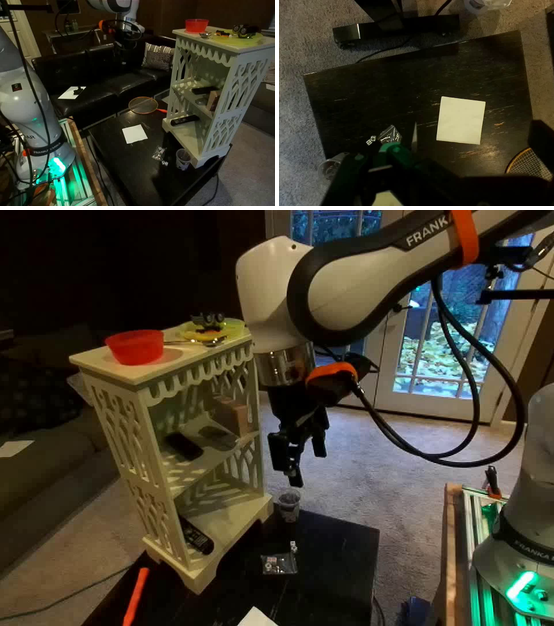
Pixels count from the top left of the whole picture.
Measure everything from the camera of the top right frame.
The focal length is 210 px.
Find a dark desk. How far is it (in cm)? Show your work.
Location: (386, 91)
Edges: (320, 140), (530, 97)
Span in the image = √((530 − 320)² + (140 − 97)²) = 214 px
Physical span ≈ 80.6 cm
Distance from the camera = focal length × physical span ÷ span in the image = 210 × 80.6 ÷ 214 = 79.1 cm
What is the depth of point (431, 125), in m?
0.80
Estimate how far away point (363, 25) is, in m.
1.08
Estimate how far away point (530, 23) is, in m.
1.22
